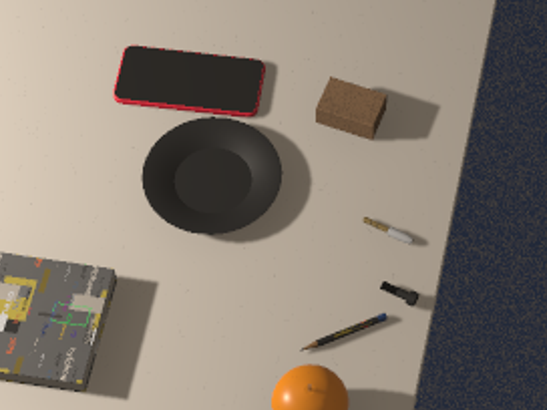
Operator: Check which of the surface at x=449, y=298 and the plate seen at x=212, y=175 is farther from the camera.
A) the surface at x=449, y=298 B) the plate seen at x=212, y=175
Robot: A)
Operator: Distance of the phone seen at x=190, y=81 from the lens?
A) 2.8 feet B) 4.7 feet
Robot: B)
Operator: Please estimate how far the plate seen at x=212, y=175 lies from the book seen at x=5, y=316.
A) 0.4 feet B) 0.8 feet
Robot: B)
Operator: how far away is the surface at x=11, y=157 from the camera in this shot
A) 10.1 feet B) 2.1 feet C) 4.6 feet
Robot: C)
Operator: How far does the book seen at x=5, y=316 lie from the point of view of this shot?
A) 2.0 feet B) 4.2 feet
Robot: B)
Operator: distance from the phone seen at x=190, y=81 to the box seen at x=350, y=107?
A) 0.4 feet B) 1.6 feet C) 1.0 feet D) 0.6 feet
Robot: D)
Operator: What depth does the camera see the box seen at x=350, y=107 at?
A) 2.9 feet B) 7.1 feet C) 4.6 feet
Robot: C)
